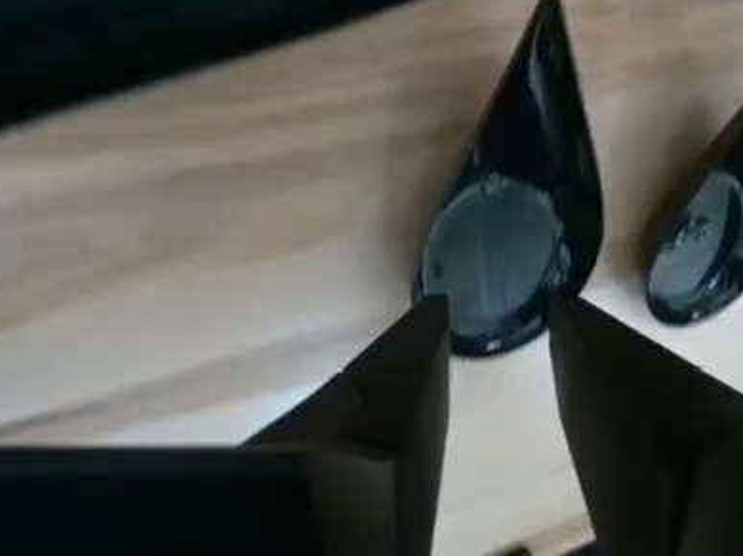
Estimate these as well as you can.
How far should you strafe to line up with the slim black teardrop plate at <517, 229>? That's 6mm right.
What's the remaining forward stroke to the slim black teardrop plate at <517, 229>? 39mm ahead.
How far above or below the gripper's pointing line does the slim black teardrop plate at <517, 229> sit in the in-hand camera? Approximately 4mm up.
